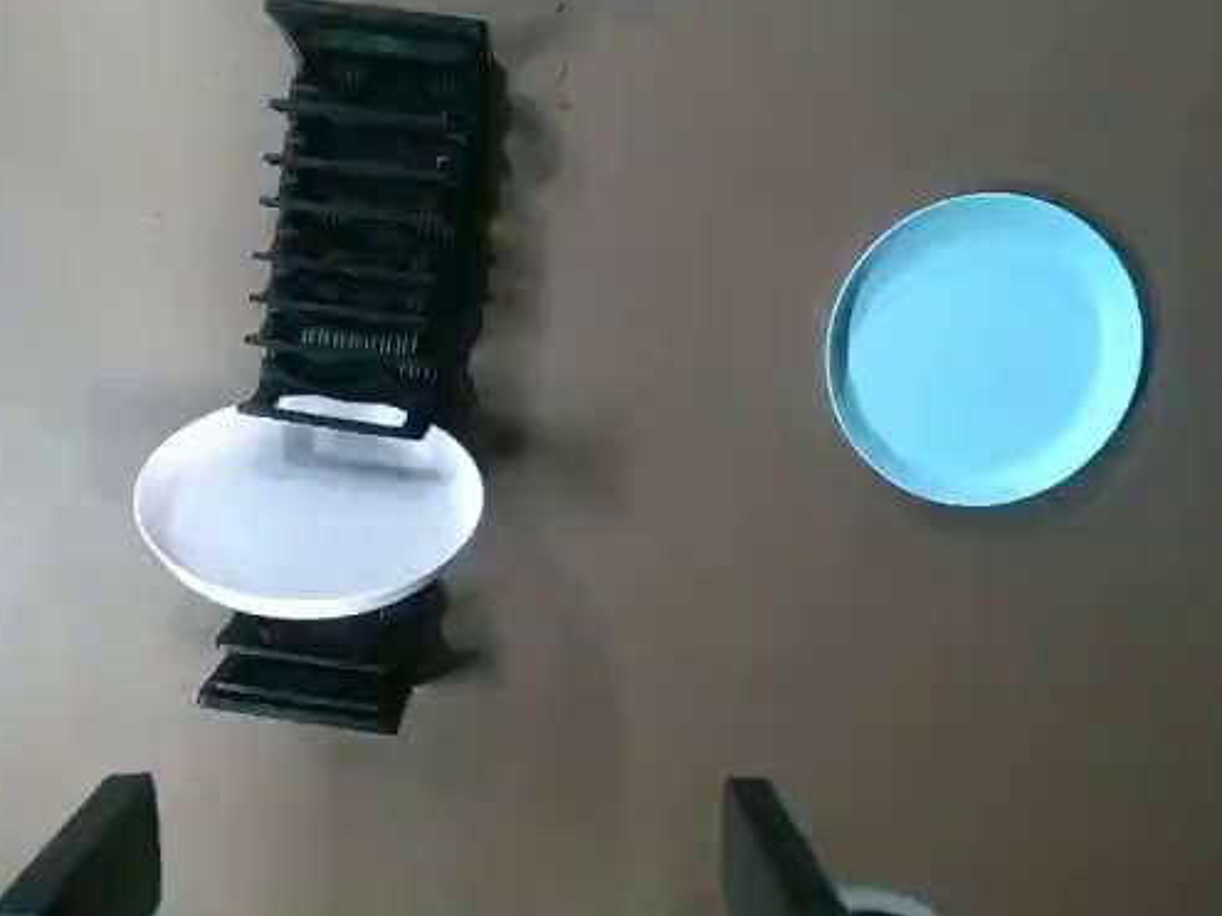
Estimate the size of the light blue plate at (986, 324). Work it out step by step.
True size ≈ 18.5 cm
Edge pixels: (868, 464), (1097, 235)
Apparent size = √((1097 − 868)² + (464 − 235)²) = 324 px
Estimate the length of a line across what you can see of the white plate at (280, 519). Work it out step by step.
True size ≈ 17.5 cm
Edge pixels: (133, 501), (470, 533)
Apparent size = √((470 − 133)² + (533 − 501)²) = 339 px
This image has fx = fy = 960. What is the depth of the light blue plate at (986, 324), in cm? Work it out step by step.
Depth = focal length × true size / apparent size = 960 × 18.5 / 324 = 54.8 cm
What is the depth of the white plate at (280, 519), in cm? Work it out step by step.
Depth = focal length × true size / apparent size = 960 × 17.5 / 339 = 49.6 cm
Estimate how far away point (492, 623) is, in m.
0.62
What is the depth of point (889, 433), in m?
0.59
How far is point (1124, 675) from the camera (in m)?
0.60
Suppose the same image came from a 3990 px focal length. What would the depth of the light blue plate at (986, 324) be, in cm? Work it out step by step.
Depth = focal length × true size / apparent size = 3990 × 18.5 / 324 = 227.8 cm
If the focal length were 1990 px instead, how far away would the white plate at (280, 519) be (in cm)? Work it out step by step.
Depth = focal length × true size / apparent size = 1990 × 17.5 / 339 = 102.7 cm
